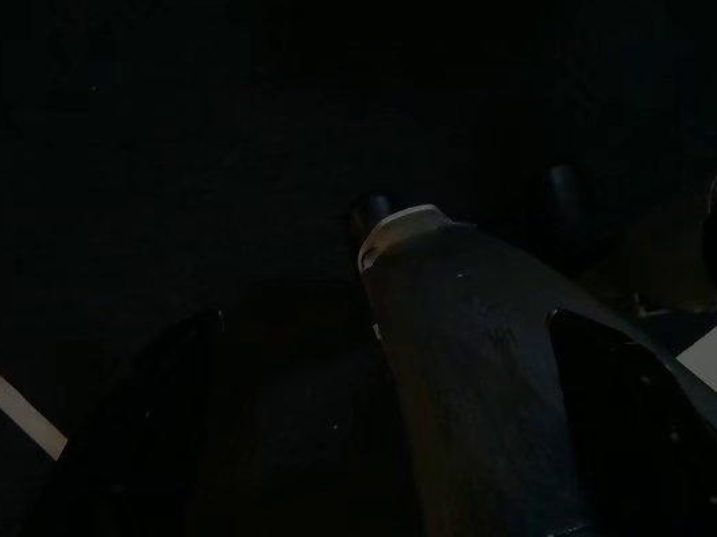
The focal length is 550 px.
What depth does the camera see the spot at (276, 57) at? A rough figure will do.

56cm

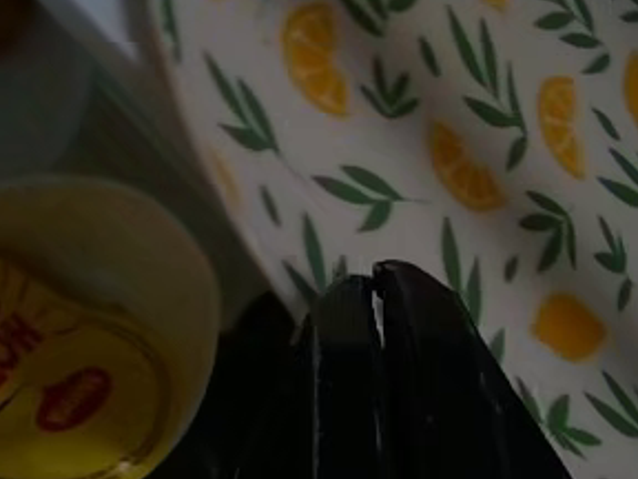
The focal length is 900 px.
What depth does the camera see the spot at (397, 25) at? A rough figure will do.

16cm

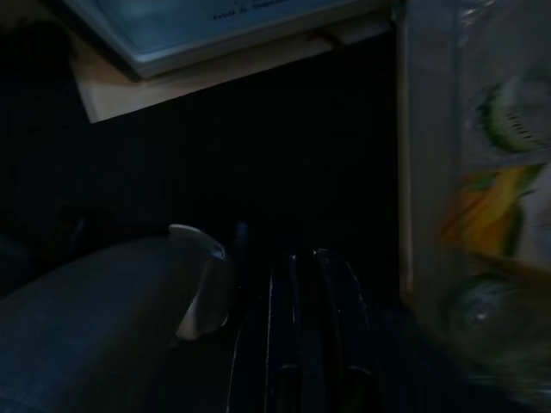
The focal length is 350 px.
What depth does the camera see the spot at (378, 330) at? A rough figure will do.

7cm

